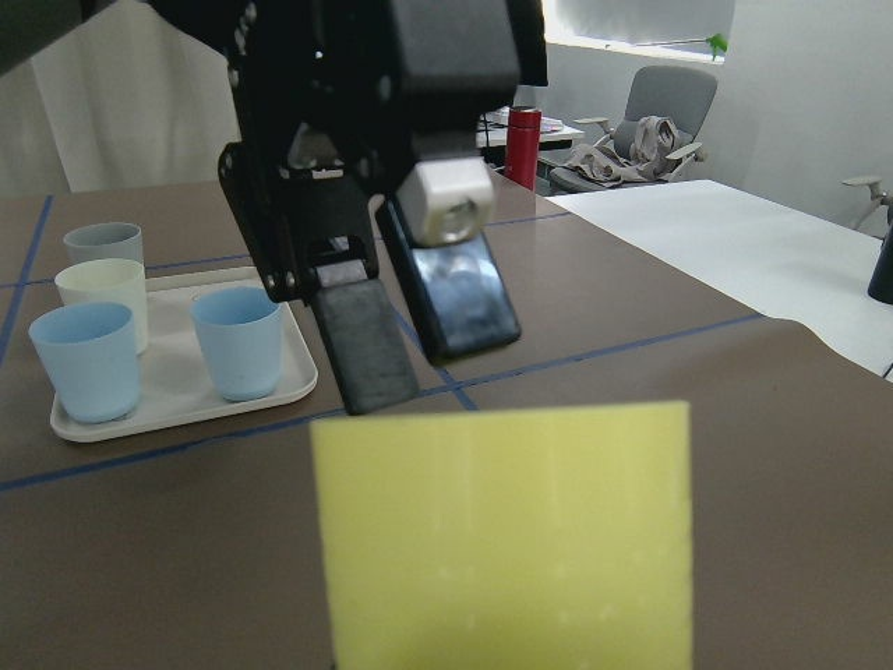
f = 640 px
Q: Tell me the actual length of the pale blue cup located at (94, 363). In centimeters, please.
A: 10.0 centimeters
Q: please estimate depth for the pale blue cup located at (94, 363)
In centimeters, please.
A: 51.1 centimeters
